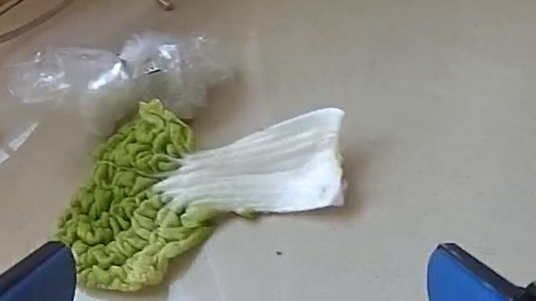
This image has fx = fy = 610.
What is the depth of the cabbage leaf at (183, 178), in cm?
27.6
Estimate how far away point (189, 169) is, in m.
0.269
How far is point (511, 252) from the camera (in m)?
0.229
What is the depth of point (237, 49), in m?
0.357
